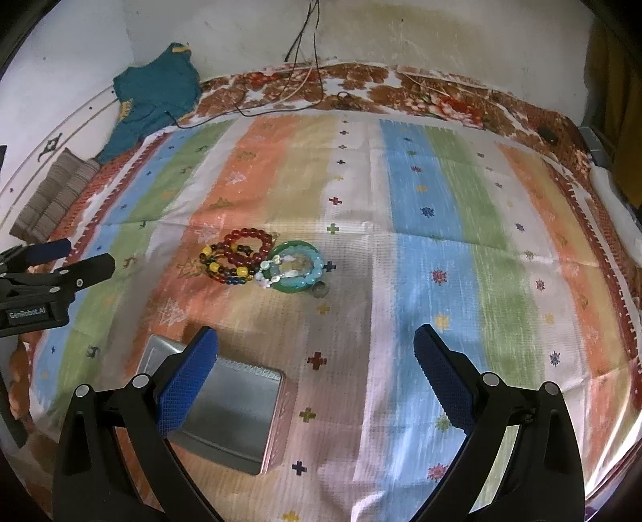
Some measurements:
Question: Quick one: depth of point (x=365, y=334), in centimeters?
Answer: Somewhere near 24.9 cm.

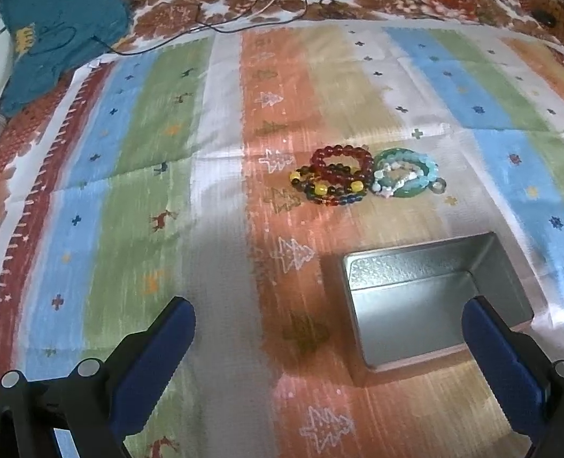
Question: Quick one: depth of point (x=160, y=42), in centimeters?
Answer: Somewhere near 63.5 cm.

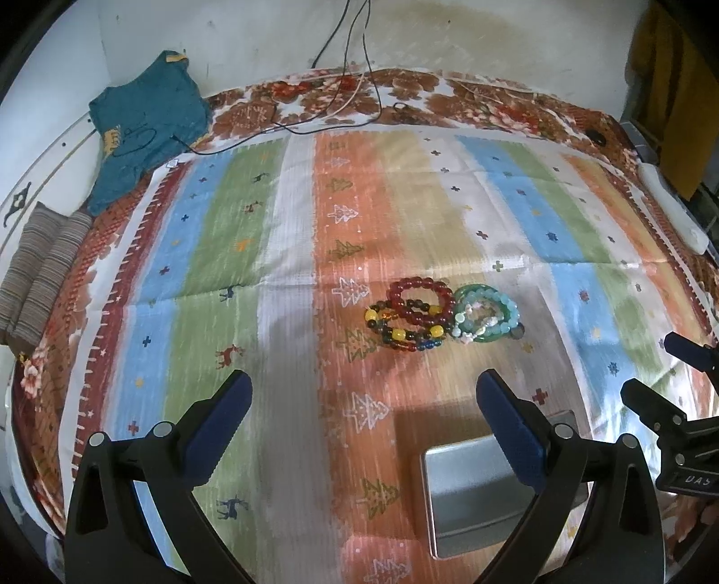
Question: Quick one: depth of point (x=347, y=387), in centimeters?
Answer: Somewhere near 24.9 cm.

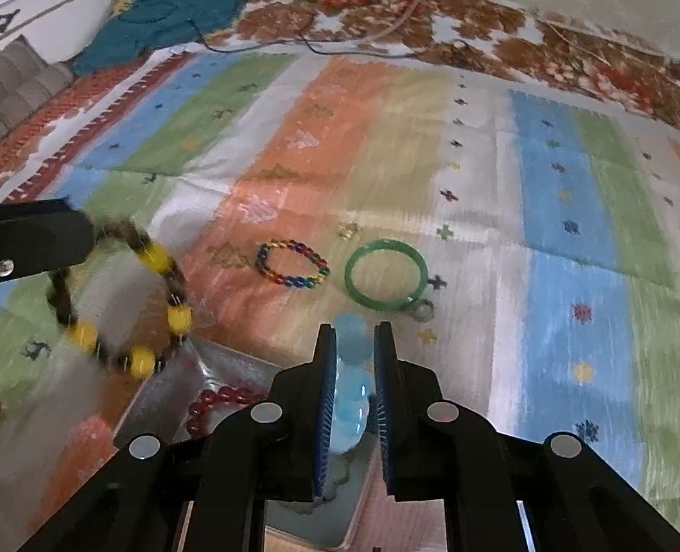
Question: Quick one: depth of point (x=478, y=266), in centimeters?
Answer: Somewhere near 34.3 cm.

